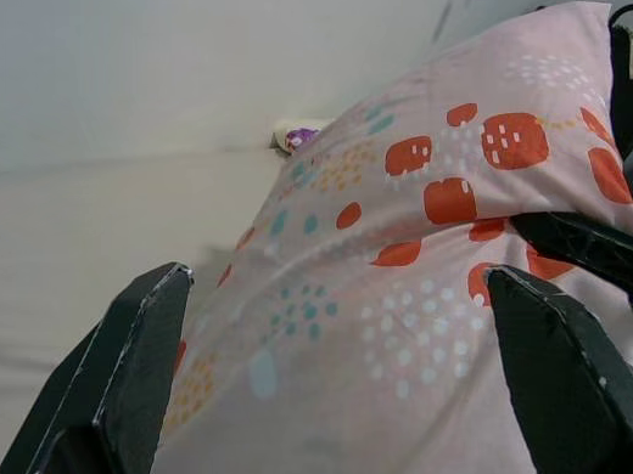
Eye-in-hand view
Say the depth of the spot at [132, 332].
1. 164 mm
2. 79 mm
2. 79 mm
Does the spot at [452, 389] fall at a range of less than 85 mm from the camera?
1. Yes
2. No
2. No
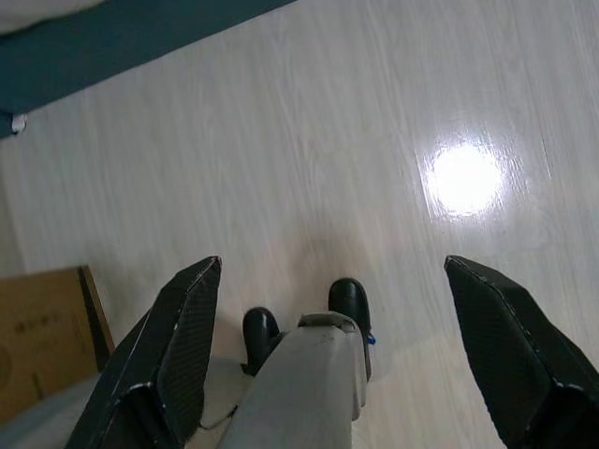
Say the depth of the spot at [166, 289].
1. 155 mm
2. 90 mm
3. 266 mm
2. 90 mm
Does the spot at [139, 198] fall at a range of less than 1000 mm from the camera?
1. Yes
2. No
1. Yes
